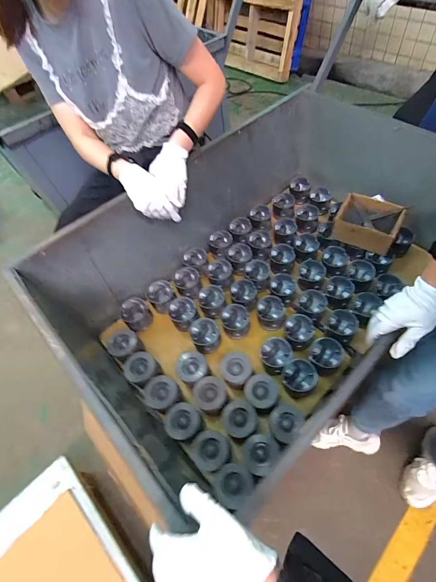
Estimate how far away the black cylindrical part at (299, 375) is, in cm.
84.0
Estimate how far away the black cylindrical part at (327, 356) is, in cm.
87.2
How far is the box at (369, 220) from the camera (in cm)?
102.9
